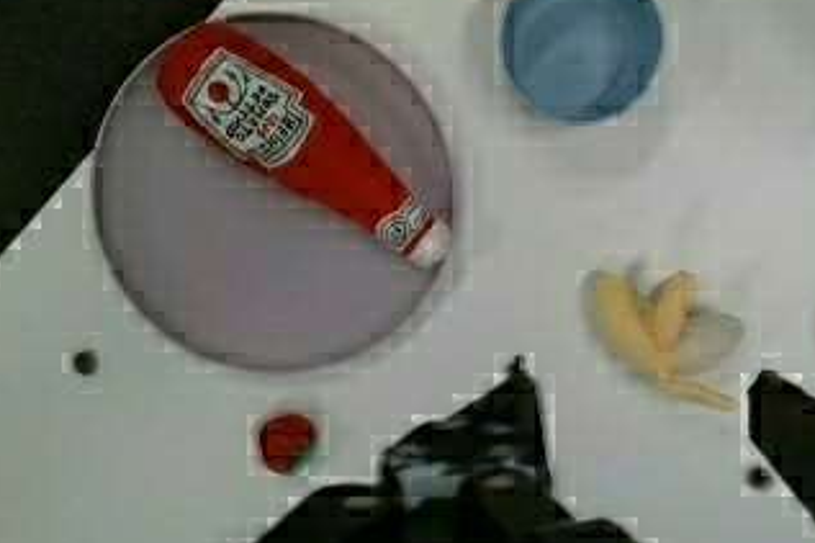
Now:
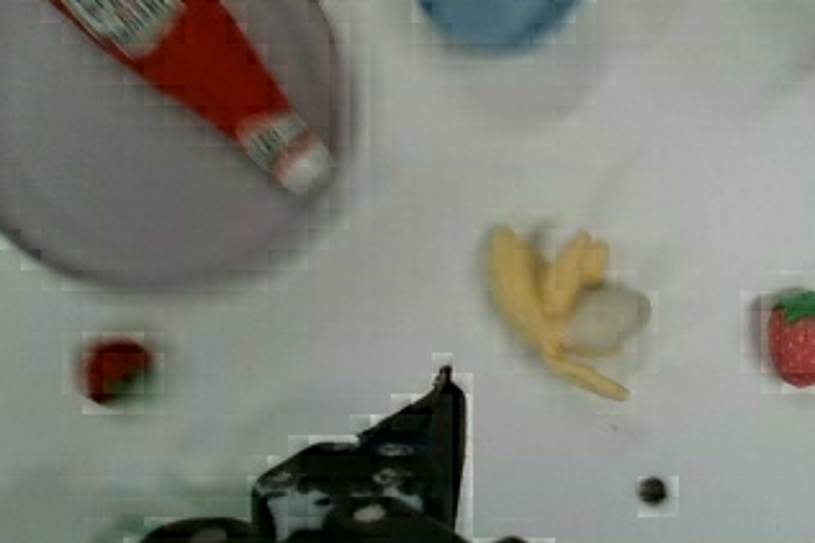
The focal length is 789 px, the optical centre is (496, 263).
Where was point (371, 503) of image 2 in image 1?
on the gripper
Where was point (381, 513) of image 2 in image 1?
on the gripper
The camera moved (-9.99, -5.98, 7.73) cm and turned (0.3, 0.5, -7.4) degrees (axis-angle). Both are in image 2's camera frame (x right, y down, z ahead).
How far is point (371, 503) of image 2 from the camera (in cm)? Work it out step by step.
In image 1: it moves with the camera, so can't triangulate
Estimated depth ≈ 10.2 cm
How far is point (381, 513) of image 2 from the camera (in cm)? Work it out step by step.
In image 1: it moves with the camera, so can't triangulate
Estimated depth ≈ 9.9 cm
